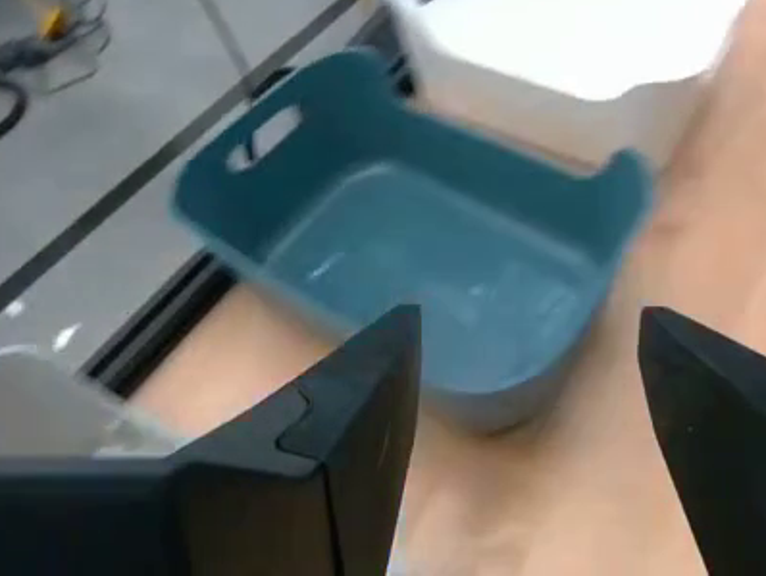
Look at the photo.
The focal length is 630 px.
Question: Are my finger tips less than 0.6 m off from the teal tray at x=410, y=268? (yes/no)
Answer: Yes.

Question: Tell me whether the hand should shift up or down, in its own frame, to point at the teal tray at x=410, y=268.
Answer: Down.

